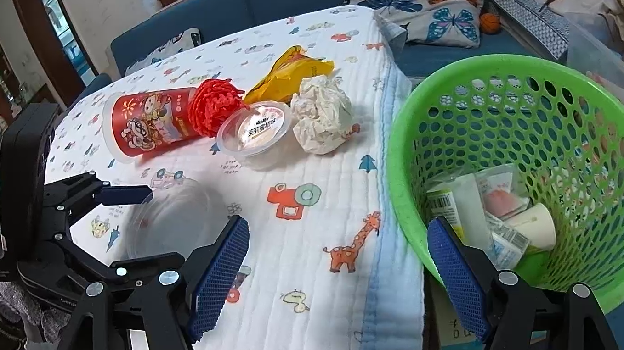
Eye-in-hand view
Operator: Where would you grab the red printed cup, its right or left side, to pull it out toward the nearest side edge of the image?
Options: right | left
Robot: left
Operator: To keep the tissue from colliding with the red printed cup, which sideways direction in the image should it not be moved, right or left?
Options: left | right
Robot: left
